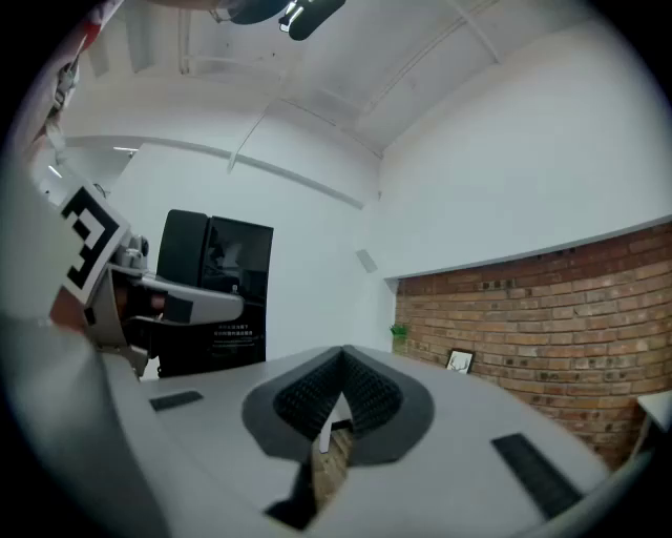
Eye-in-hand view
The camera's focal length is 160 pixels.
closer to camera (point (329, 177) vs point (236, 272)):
point (236, 272)
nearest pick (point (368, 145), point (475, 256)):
point (475, 256)
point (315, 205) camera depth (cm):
130
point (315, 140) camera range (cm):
138
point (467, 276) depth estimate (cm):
84
